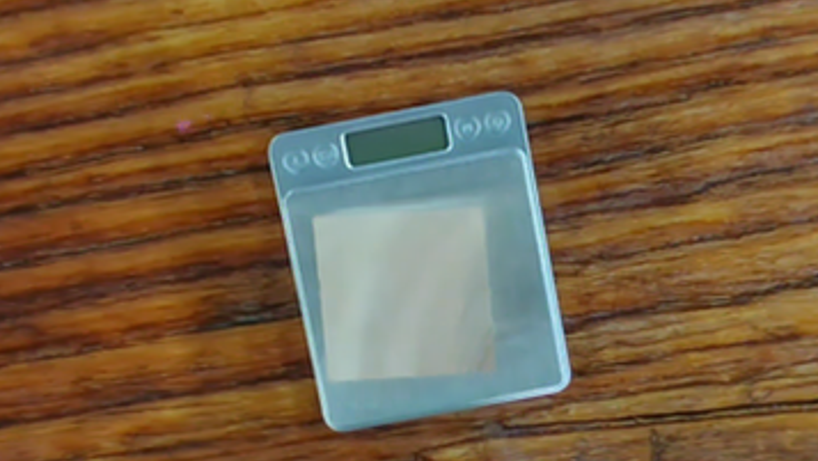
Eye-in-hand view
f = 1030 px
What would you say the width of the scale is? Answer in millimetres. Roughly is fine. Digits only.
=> 104
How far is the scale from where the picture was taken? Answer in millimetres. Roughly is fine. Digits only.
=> 423
